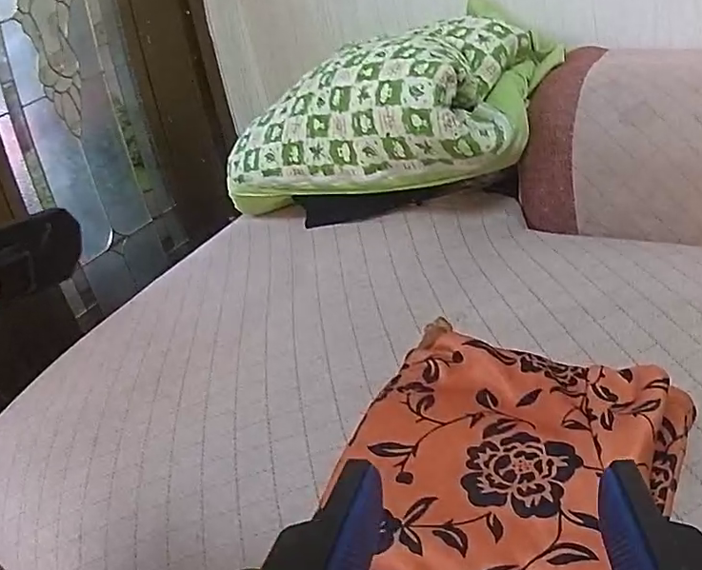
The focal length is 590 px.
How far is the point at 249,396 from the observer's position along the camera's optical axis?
0.60m

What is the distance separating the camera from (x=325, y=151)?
2.751 feet

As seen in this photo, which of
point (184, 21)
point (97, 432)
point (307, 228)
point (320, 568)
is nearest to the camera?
point (320, 568)

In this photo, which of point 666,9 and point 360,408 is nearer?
point 360,408

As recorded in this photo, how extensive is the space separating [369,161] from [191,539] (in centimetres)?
53.8

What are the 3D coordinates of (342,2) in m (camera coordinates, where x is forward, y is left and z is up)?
(1.173, 0.043, 0.600)

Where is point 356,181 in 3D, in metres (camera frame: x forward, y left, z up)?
(0.838, -0.006, 0.146)

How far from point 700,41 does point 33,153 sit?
1.23m

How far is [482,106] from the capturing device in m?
0.76

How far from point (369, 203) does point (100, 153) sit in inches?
26.59

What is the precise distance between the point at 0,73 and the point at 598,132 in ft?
3.51

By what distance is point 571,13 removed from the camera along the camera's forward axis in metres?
0.89

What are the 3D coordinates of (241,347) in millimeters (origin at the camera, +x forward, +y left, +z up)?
(695, 131, -72)

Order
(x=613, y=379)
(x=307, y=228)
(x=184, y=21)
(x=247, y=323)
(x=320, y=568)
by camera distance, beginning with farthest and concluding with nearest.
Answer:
(x=184, y=21)
(x=307, y=228)
(x=247, y=323)
(x=613, y=379)
(x=320, y=568)

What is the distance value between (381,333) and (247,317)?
202 mm

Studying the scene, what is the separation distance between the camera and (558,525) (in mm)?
311

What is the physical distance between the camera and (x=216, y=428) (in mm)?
567

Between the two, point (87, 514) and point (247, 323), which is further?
point (247, 323)

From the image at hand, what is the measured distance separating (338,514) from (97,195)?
1258mm

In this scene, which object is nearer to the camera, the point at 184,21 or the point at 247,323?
the point at 247,323

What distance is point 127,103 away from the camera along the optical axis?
1.22 meters

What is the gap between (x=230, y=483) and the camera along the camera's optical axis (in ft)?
1.62

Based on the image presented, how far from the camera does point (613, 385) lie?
40.0 centimetres
